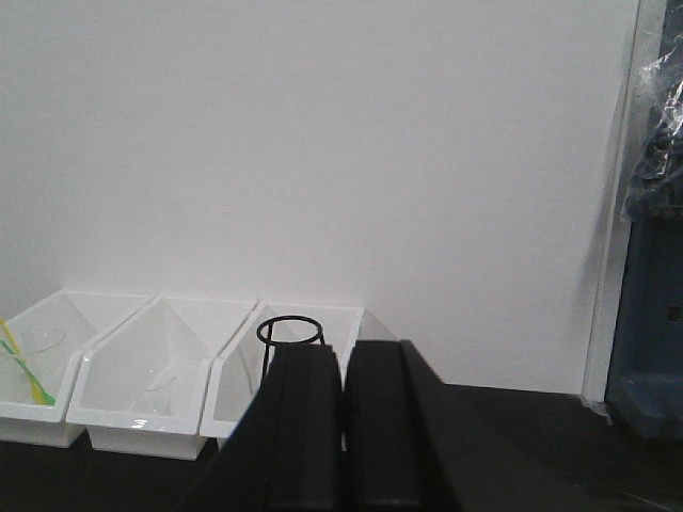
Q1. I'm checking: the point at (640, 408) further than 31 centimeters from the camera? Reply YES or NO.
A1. YES

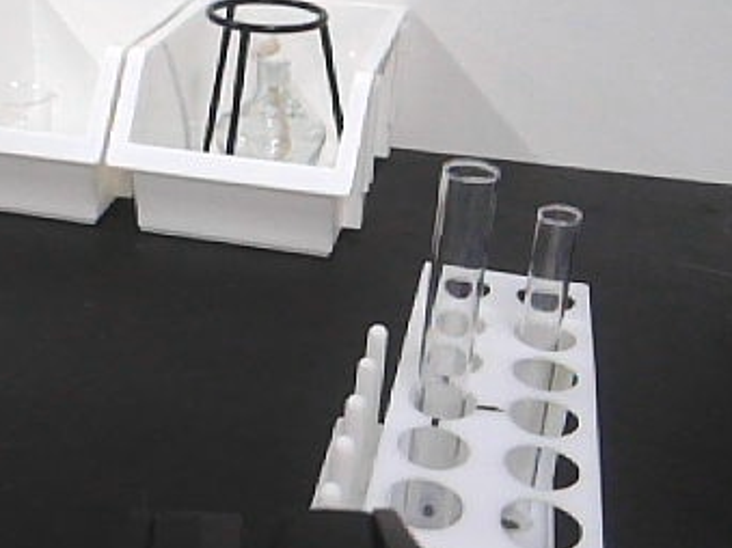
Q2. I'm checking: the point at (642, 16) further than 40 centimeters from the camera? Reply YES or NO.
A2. YES

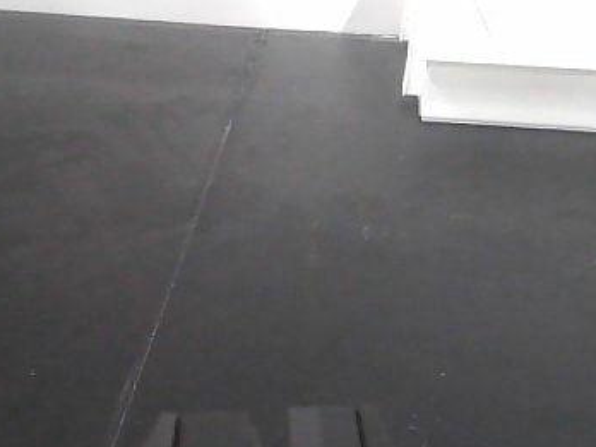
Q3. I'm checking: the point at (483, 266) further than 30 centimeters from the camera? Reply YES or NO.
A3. YES

